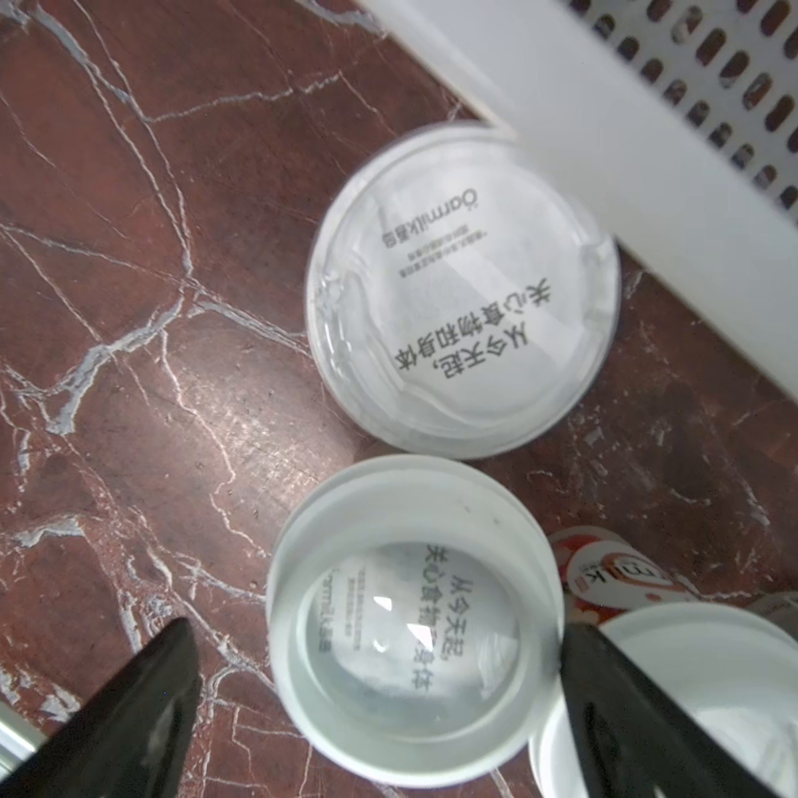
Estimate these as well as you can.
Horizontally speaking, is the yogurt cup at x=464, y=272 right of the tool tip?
yes

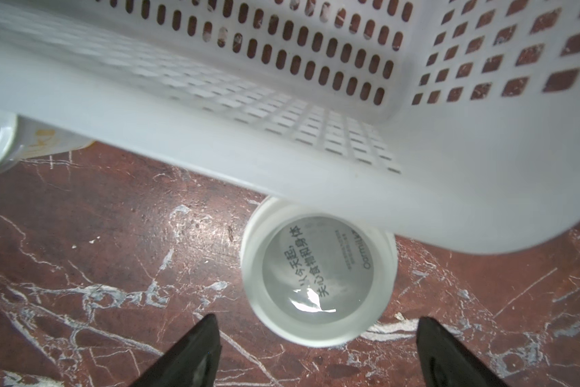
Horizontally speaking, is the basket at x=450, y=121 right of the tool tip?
yes

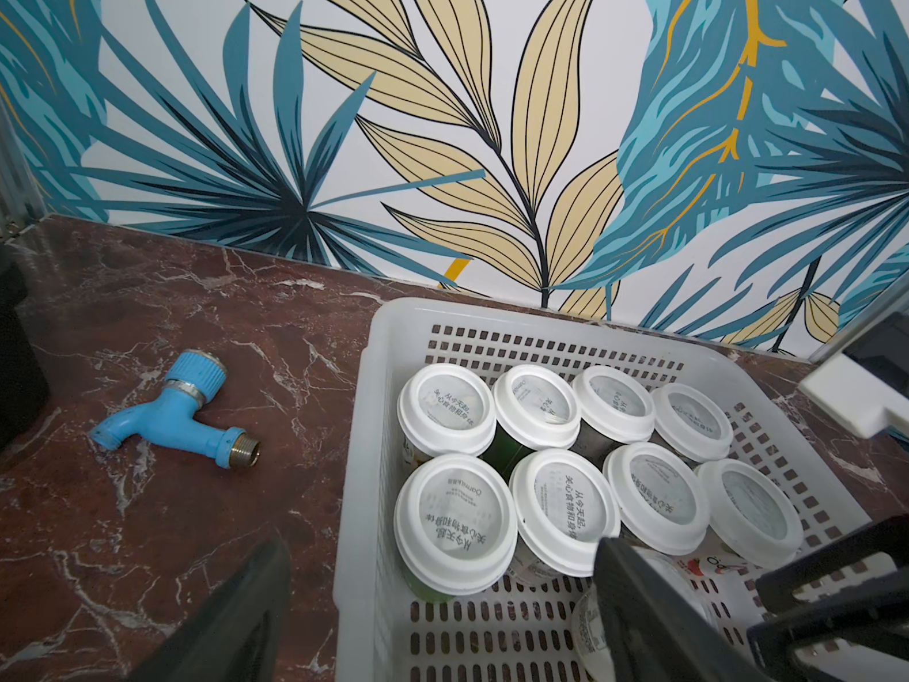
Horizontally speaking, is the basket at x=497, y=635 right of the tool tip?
yes

